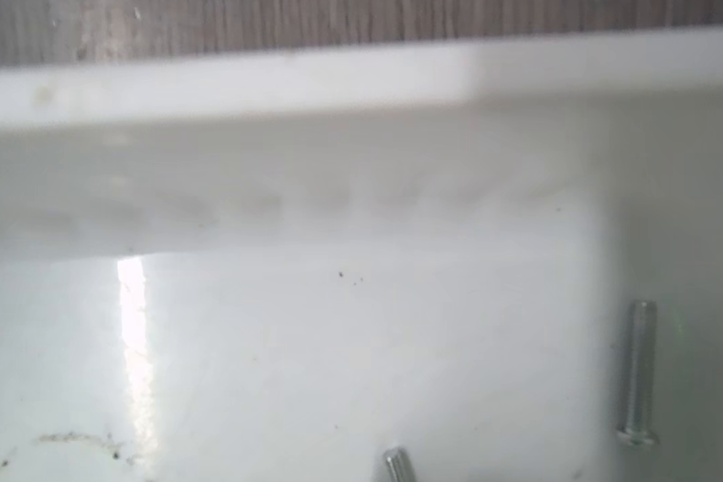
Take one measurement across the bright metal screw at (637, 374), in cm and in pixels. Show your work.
Physical size ≈ 3.4 cm
Endpoints: (636, 301), (638, 446)
Apparent size = √((638 - 636)² + (446 - 301)²) = 145 px
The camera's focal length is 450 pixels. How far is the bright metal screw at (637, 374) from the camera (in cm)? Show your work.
Depth = focal length · physical size / apparent size = 450 · 3.4 / 145 = 10.6 cm
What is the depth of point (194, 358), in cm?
10.8
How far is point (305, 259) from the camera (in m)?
0.108
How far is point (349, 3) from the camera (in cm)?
10.6
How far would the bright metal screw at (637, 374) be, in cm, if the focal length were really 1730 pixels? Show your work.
Depth = focal length · physical size / apparent size = 1730 · 3.4 / 145 = 40.6 cm
